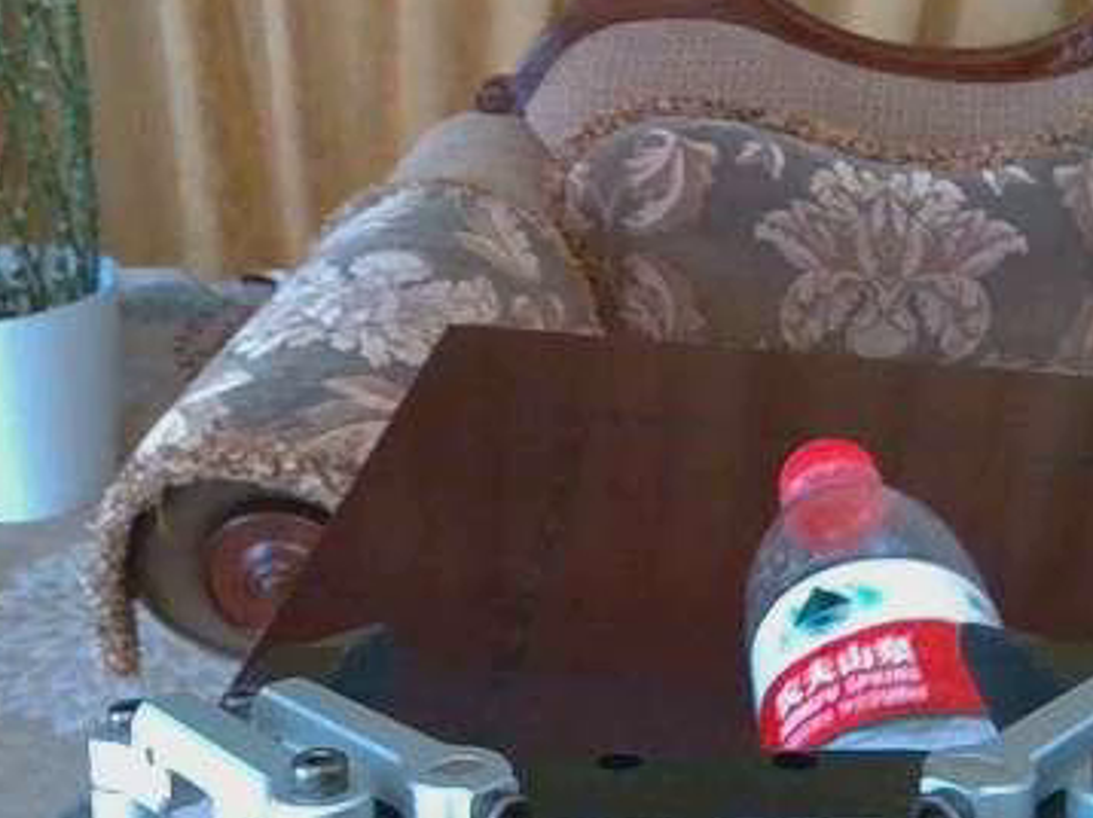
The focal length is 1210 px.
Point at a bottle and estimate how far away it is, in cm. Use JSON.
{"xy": [868, 584], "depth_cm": 29.4}
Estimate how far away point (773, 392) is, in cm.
50.7
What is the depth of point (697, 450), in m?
0.465
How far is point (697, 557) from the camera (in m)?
0.404
